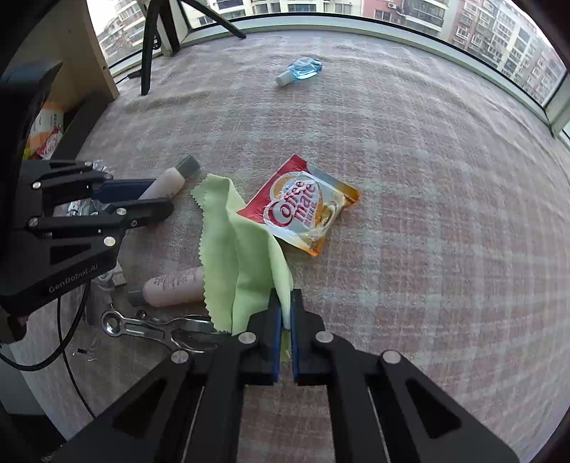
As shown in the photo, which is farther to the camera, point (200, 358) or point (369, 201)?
point (369, 201)

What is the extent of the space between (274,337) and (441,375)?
13.3 cm

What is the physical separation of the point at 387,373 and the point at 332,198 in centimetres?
10.5

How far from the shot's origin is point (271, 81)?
0.198 metres

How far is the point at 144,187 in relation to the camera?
0.467 feet

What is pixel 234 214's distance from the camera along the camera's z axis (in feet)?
0.402

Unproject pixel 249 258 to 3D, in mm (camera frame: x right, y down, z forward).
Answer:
(-20, 11, 118)

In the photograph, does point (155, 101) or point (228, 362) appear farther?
point (155, 101)

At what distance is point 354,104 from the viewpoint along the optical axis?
17.7 cm

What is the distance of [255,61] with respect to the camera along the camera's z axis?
0.713 feet

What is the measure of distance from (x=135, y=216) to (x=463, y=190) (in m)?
0.254

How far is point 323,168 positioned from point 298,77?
12.4cm

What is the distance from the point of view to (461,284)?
0.400ft

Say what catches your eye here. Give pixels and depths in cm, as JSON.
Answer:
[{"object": "green cloth", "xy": [242, 256], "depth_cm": 11.9}, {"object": "sachet", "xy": [303, 208], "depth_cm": 13.2}]

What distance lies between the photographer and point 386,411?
0.160ft

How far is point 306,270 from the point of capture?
0.137 metres

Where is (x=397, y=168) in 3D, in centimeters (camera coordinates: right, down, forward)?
(8.9, -5.5, 15.3)

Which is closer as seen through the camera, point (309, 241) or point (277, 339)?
point (277, 339)
